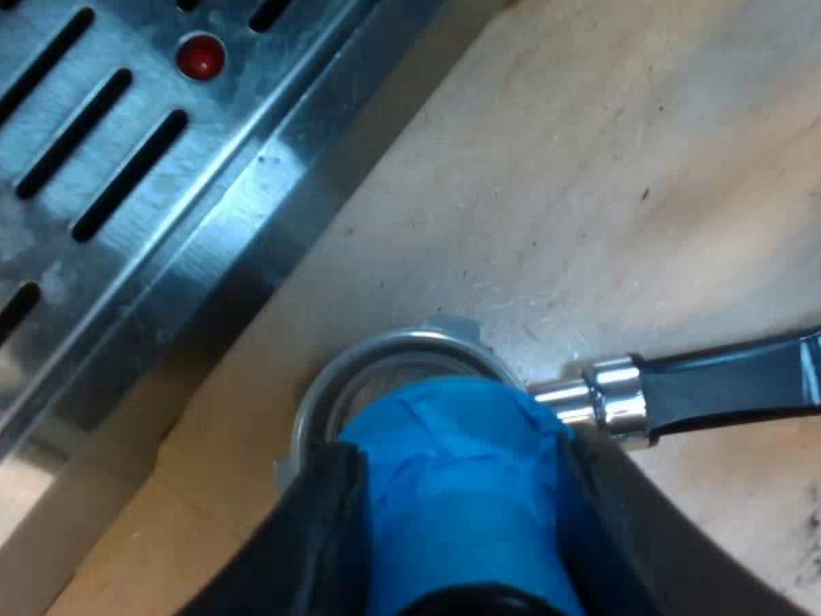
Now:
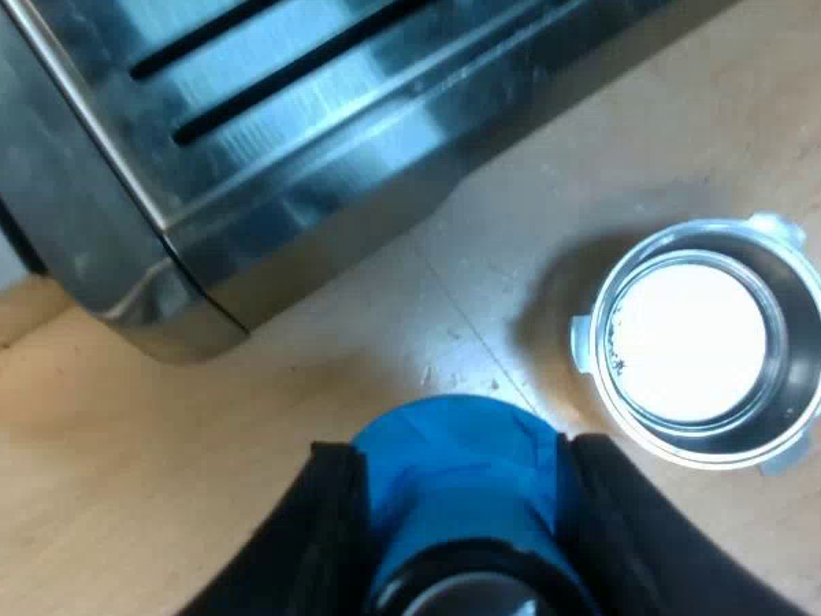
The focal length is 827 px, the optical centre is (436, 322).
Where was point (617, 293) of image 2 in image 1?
hidden
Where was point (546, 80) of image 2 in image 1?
[181, 335]
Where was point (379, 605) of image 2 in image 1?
on the gripper
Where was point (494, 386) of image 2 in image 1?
hidden
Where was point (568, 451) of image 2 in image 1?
on the gripper
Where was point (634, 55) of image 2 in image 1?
[286, 260]
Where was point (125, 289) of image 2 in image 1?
out of view
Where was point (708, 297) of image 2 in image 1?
hidden
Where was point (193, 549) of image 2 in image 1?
out of view
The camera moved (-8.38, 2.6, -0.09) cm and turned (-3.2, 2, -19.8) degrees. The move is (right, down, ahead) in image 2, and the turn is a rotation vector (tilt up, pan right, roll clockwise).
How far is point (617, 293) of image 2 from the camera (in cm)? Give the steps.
In image 1: hidden, so can't triangulate
Estimated depth ≈ 20.9 cm
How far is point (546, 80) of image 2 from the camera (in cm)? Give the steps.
In image 1: (181, 335)
Lens distortion: small
With the camera's turn undone = (181, 335) rotated by (3.2, -2, 19.8) degrees = (167, 196)
Parallax in x = 167 − 546 = -379 px
Pixels from centre = 167 − 436 = -269 px
Depth = (focal length × move right − pixels from centre × move ahead) ÷ parallax = (827 × (-8.38) − (-269) × (-0.09)) ÷ (-379) = (-6930.26 − 24.21) ÷ (-379) = -6954.47 ÷ (-379) = 18.3 cm
